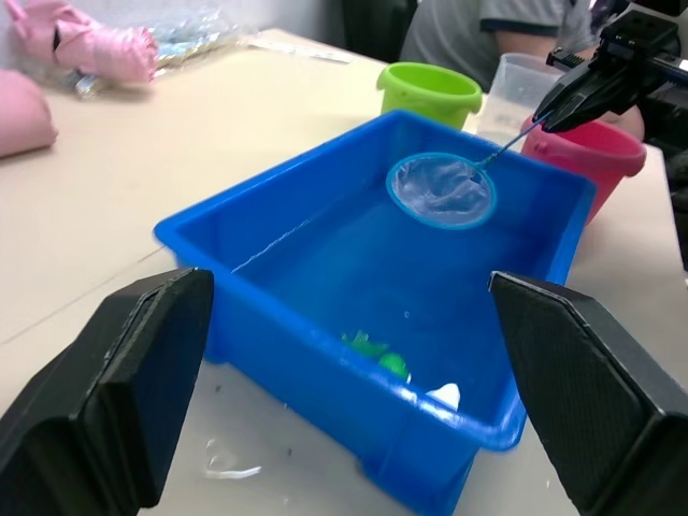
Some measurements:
The seated person at [484, 32] appears at a camera distance of 91.1 cm.
The camera sees the spot at pixel [161, 442] at a depth of 6.9 cm.
In camera coordinates, the spot at pixel [51, 137] has a depth of 41.4 cm.
From where the picture was taken, the spot at pixel [239, 484] is about 20.0 cm away.
From the viewpoint, the spot at pixel [420, 53] is farther than the spot at pixel [358, 132] by approximately 70.4 cm.
In camera coordinates, the spot at pixel [453, 124] has a depth of 44.5 cm.
The camera is separated from the spot at pixel [461, 109] by 43.5 cm.
